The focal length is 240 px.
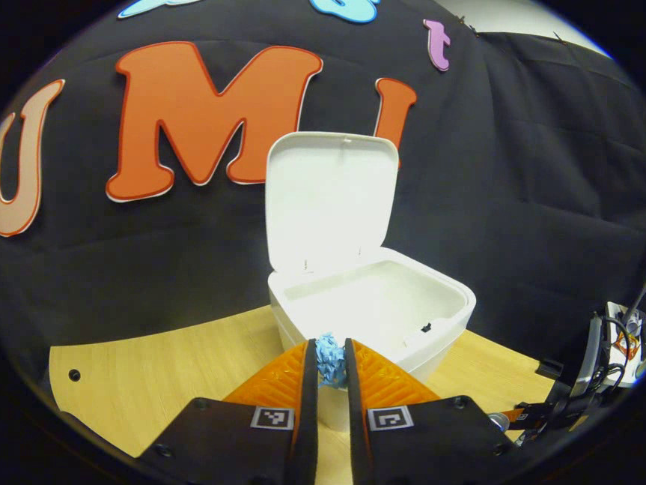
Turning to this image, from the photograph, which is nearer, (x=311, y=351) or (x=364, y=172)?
(x=311, y=351)

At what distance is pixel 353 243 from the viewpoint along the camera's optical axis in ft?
1.20

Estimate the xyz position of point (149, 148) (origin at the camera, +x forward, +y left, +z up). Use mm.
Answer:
(269, 268, 159)

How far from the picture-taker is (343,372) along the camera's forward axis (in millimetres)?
114

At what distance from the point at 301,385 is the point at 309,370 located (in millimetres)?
13

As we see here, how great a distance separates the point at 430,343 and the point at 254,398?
0.631 feet

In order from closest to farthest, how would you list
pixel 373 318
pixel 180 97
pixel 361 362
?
pixel 361 362, pixel 180 97, pixel 373 318

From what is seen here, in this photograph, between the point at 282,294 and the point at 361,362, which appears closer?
the point at 361,362

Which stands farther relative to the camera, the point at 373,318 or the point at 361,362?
the point at 373,318

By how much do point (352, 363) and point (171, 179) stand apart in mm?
375

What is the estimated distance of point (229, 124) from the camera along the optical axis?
0.32m

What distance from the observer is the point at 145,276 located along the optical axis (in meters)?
0.36

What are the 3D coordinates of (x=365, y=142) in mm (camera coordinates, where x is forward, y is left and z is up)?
(297, -57, 155)

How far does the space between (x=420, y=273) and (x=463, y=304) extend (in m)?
0.08

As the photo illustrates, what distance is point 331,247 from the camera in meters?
0.34

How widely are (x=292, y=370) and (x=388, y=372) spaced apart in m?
0.05

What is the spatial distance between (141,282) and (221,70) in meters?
0.45

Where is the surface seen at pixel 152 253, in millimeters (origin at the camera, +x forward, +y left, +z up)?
(349, 304, -24)

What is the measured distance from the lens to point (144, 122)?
0.24 metres

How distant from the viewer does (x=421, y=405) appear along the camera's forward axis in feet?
0.20

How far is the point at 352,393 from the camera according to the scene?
8.2 centimetres

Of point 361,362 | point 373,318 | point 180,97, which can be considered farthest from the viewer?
point 373,318

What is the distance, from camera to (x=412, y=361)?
0.20m
